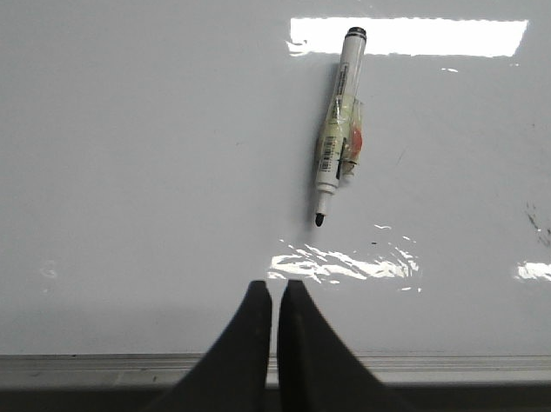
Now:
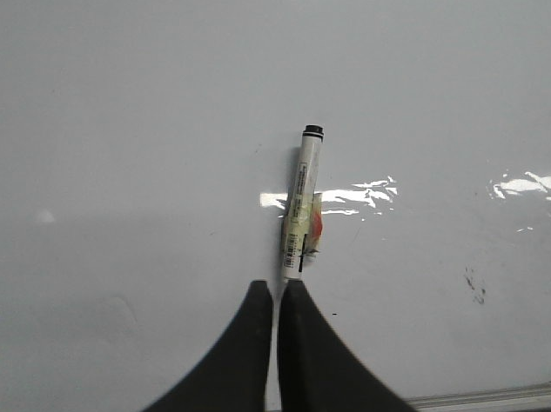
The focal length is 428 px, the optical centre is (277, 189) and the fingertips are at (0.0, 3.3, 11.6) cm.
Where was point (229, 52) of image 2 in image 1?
out of view
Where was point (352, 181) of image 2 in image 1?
[395, 101]
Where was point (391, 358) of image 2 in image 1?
[443, 302]
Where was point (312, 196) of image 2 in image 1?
[354, 99]
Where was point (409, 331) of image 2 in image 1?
[464, 271]
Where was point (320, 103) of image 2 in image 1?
[364, 13]
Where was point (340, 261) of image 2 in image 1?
[382, 184]
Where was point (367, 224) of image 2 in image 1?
[412, 148]
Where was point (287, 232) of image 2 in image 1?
[323, 137]
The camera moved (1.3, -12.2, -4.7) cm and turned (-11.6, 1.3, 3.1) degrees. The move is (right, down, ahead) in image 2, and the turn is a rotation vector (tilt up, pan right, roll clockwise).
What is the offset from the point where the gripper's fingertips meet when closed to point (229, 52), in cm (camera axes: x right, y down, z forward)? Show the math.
In image 1: out of view, so can't triangulate
Depth by eye ≈ 33.4 cm
Right of the camera = (x - centre x) × depth / focal length = (229 - 277) × 33.4 / 428 = -3.7 cm
Down from the camera = (y - centre y) × depth / focal length = (52 - 189) × 33.4 / 428 = -10.7 cm
Offset = (right, down, depth) - fingertips = (-3.7, -10.7, 33.4) - (0.0, 3.3, 11.6) = (-3.7, -14.0, 21.8) cm
Between the fingers? no
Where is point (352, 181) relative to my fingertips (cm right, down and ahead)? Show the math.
In image 1: (395, 101)
Lens distortion: small
Without the rotation = (395, 101) rotated by (11.6, -1.3, -3.1) degrees = (384, 0)
Disparity in y = 0 - 181 = -181 px
Pixels from centre = 0 - 189 = -189 px
Depth = (focal length × move down - pixels from centre × move ahead) / disparity = (428 × (-12.2) - (-189) × (-4.7)) / (-181) = (-5221.6 - 888.3) / (-181) = -6109.9 / (-181) = 33.8 cm
Right of the camera = (x - centre x) × depth / focal length = (352 - 277) × 33.8 / 428 = 5.9 cm
Down from the camera = (y - centre y) × depth / focal length = (181 - 189) × 33.8 / 428 = -0.6 cm
Offset = (right, down, depth) - fingertips = (5.9, -0.6, 33.8) - (0.0, 3.3, 11.6) = (5.9, -3.9, 22.2) cm
Between the fingers? no
